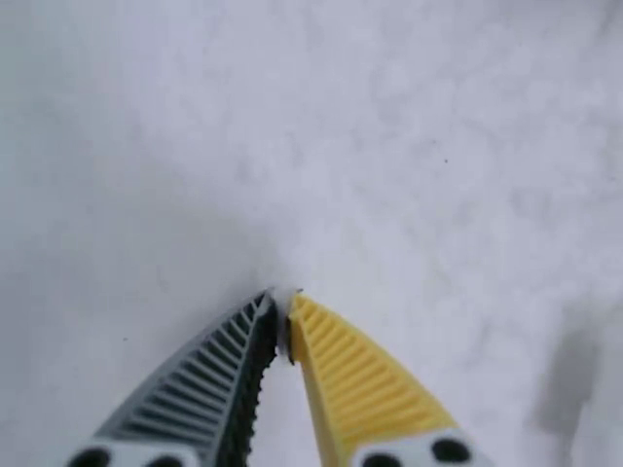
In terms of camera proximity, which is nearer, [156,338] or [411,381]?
[411,381]

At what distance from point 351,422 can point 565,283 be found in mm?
82

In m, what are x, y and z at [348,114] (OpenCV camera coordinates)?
(0.010, -0.033, 0.122)

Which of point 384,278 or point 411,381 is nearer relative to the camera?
point 411,381

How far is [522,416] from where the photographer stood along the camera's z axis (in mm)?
137

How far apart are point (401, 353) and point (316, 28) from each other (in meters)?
0.10

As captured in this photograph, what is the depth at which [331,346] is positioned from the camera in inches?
4.11

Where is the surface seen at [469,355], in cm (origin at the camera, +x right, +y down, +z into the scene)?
(4.7, 3.7, 13.4)

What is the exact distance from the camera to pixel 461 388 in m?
0.14

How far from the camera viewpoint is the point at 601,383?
13.4cm

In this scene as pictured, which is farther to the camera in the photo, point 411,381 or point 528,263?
point 528,263

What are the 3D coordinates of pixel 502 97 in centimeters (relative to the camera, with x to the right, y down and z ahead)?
(5.1, -3.7, 12.0)

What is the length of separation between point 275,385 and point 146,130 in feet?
0.28

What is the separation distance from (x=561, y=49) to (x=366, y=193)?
6.4 centimetres

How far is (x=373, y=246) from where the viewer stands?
0.423 feet

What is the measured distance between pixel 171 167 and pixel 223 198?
1.7 centimetres

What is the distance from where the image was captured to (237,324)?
0.367ft

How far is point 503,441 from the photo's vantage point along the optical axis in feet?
0.46

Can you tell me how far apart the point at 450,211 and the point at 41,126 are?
121 mm

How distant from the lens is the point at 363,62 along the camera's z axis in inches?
4.72

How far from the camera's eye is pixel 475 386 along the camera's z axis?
0.14 metres
